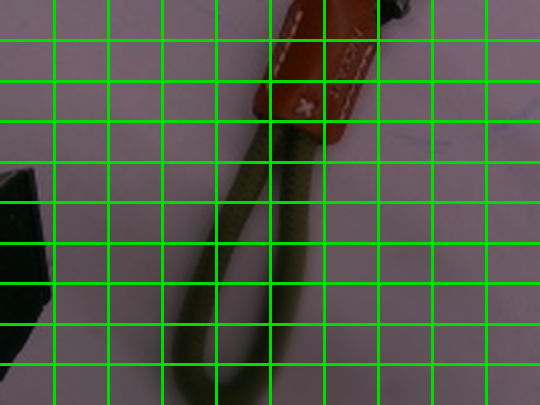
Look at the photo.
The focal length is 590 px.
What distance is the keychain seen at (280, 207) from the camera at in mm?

Roughly 140 mm

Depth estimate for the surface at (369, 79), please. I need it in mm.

Roughly 149 mm

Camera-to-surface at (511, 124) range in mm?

Roughly 148 mm

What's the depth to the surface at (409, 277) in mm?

Roughly 142 mm

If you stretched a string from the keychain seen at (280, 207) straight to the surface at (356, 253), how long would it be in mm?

Roughly 22 mm

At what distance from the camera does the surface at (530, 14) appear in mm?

Roughly 152 mm

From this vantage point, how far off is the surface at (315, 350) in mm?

Roughly 140 mm

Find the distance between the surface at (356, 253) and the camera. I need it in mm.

Roughly 143 mm

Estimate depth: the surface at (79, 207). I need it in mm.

Roughly 144 mm

